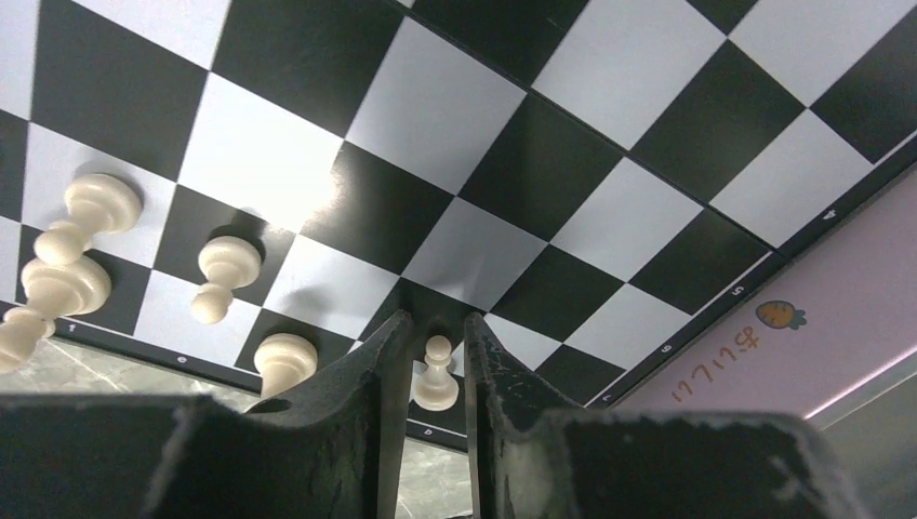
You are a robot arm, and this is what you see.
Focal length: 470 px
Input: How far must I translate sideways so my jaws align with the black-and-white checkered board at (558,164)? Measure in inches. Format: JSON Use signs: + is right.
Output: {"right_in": 1.3}
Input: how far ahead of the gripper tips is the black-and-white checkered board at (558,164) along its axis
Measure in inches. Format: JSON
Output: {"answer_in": 0.6}
